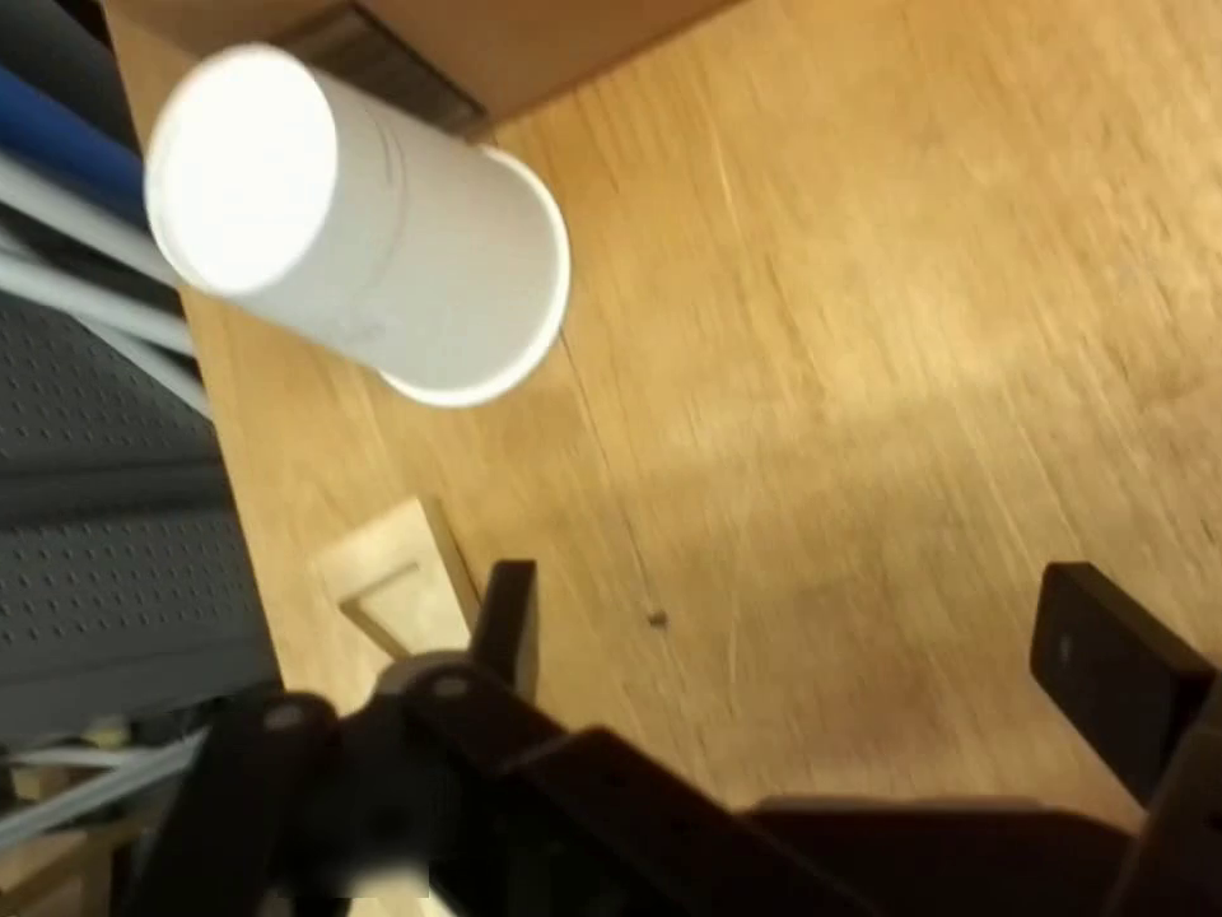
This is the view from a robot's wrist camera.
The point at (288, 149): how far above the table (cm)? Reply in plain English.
Its height is 11.1 cm.

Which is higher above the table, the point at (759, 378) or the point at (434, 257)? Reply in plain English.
It's the point at (434, 257).

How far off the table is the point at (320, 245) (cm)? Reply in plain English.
Its height is 10.8 cm.

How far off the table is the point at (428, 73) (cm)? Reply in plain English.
Its height is 5.2 cm.

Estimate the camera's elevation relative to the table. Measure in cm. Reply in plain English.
The camera is at 28.7 cm.

